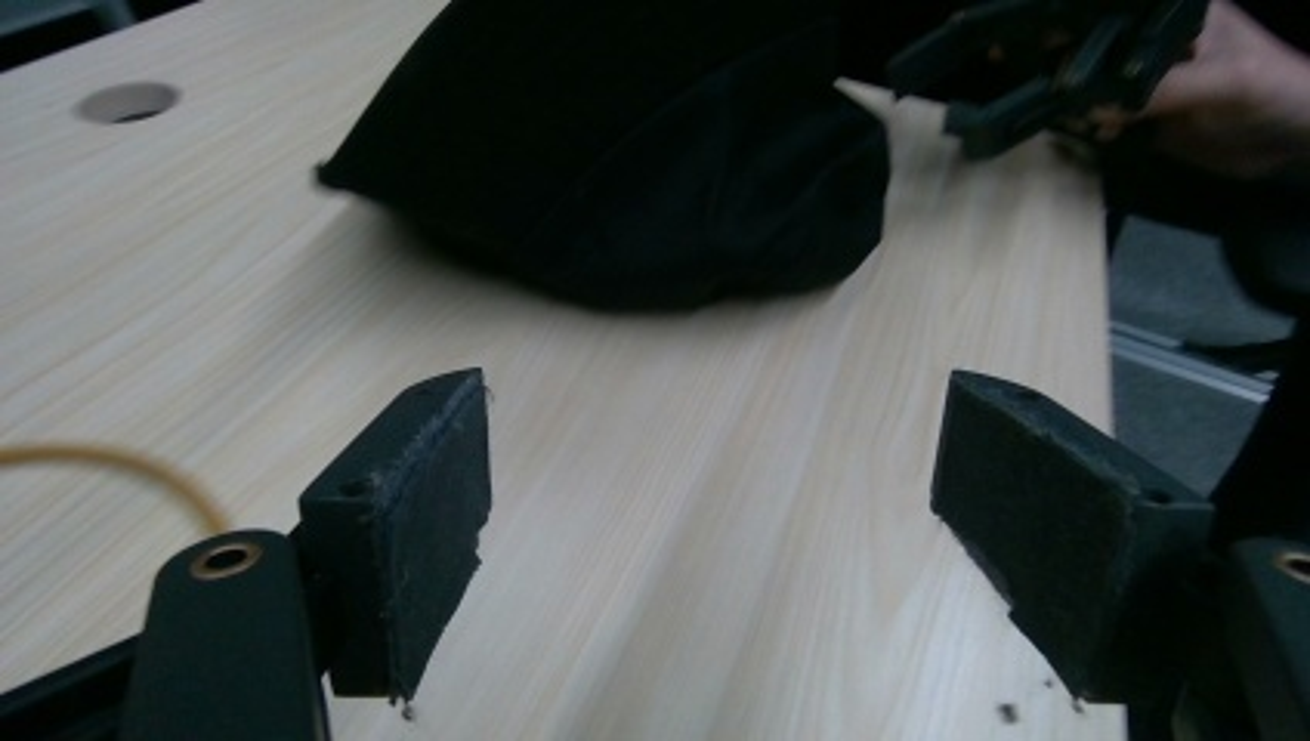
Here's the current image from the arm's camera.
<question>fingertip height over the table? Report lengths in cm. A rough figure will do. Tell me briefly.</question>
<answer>The tool tip's height over the table is 11 cm.</answer>
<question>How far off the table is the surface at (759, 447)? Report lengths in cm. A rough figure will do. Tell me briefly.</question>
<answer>Measured up from the table, the surface at (759, 447) is at 0 cm.</answer>
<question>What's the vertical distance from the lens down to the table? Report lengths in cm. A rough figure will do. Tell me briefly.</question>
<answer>The lens's height over the table is 20 cm.</answer>
